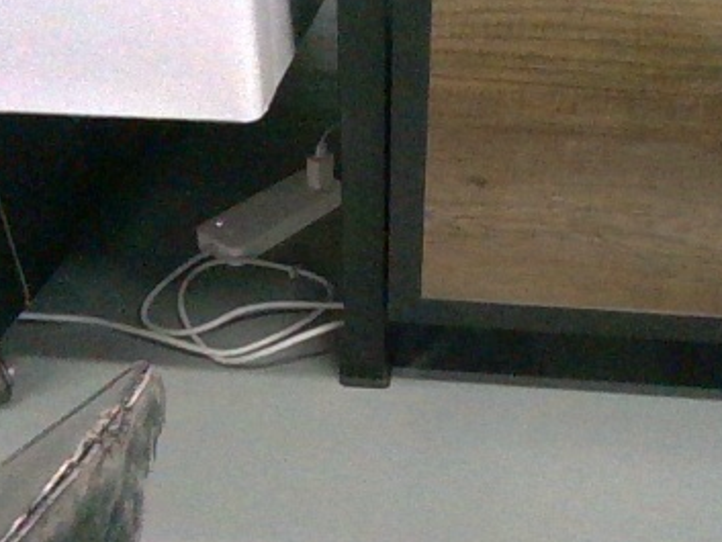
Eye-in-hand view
How far back from the lens is pixel [579, 140]? No need to be exact. Don't use digits.
Sixty-four centimetres.

How far back from the lens is pixel [356, 111]? No need to be exact. Don't use digits.
Sixty-six centimetres.

How far back from the lens is pixel [15, 495]? No need to be exact. Don't use digits.
Eight centimetres.

How far back from the lens is pixel [690, 297]? No need to be exact. Don't use digits.
Seventy-two centimetres.

How far back from the lens is pixel [31, 477]? No need to be exact. Don't use digits.
Eight centimetres.

How far back from the lens is pixel [553, 195]? No need to be exact. Don't use digits.
Sixty-eight centimetres.

How far does the camera sit from pixel [408, 311]? No need to be exact. Don't use digits.
Seventy-eight centimetres.

